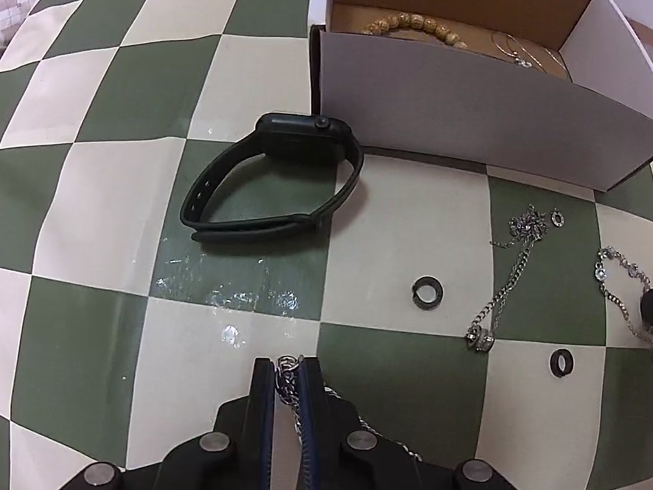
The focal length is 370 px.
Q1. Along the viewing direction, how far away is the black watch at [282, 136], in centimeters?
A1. 14.5 centimeters

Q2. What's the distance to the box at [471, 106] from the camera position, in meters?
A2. 0.126 meters

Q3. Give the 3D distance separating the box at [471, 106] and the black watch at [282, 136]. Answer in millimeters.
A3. 79 millimeters

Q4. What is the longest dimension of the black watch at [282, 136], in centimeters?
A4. 7.3 centimeters

